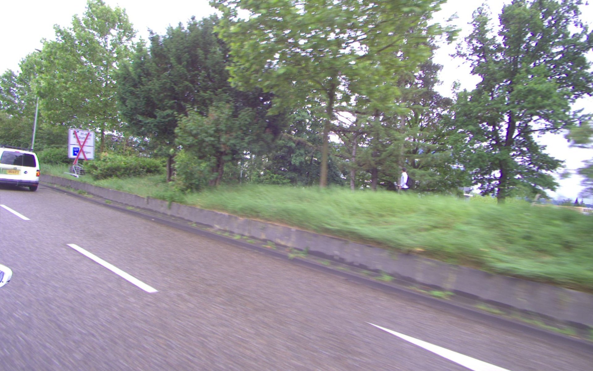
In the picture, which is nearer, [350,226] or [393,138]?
[350,226]

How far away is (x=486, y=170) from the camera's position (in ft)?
90.7

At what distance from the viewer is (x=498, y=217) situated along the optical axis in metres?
5.98

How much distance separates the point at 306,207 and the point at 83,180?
13884 millimetres

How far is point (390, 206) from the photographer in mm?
7316

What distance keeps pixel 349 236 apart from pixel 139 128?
34.1 feet

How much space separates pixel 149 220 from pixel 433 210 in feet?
28.6

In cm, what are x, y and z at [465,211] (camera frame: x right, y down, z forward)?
(381, 40, 691)

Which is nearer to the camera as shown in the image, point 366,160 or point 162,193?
point 162,193

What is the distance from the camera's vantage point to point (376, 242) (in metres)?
6.30

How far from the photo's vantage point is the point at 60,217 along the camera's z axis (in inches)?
337

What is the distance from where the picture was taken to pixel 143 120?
12258mm

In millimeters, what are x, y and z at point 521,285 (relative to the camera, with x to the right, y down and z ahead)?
(3483, 1377, 4756)

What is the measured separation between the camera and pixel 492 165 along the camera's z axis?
91.0 ft

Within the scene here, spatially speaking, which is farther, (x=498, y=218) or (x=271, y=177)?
(x=271, y=177)

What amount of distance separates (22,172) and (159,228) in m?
9.56

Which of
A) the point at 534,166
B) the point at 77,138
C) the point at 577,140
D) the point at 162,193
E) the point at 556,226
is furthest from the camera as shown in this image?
the point at 534,166

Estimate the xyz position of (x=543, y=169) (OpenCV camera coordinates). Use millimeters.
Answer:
(22693, -2164, 28202)

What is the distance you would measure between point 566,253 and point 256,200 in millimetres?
7051

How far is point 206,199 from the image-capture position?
9.73 m

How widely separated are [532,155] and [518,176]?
199cm

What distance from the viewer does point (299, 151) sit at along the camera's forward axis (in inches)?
1186

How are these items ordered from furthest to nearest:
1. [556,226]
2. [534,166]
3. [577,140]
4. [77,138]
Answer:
1. [534,166]
2. [77,138]
3. [577,140]
4. [556,226]
